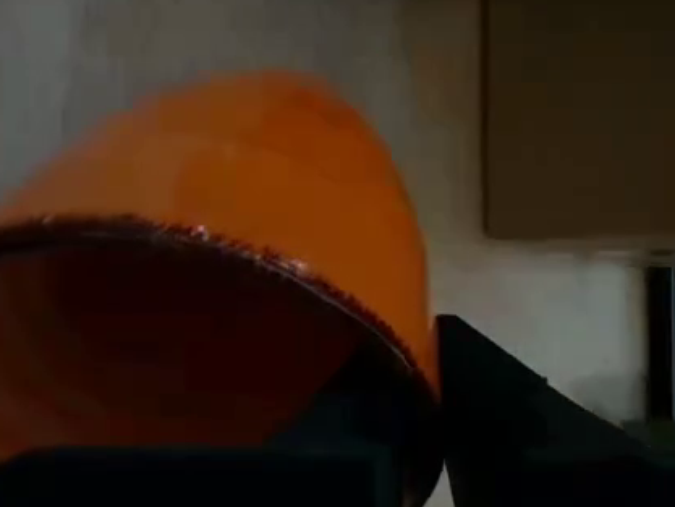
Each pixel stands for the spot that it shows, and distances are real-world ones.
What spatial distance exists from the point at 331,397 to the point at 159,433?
67mm

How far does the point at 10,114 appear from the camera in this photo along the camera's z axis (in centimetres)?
14.0

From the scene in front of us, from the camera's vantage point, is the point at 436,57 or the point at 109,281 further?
the point at 436,57

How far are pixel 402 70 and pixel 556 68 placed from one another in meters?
0.076

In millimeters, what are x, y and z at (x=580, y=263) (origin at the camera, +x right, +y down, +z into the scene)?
(164, 7, 344)

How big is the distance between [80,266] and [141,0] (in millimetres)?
95

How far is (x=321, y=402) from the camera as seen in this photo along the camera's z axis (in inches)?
2.65

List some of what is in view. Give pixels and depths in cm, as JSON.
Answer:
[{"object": "mug", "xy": [172, 277], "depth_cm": 12.8}]

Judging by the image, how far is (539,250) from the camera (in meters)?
0.294

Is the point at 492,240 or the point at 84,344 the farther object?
the point at 492,240

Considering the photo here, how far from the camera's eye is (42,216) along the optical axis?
68 mm

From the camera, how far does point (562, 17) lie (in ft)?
0.813

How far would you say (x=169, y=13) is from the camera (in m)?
0.171

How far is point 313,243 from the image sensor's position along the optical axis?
74 mm

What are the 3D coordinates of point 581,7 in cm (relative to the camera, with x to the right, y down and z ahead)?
(11.6, -11.7, 24.0)

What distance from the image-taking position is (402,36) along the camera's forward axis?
24.8 centimetres

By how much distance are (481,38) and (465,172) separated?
0.081 meters

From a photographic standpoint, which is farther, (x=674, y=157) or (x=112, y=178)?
(x=674, y=157)
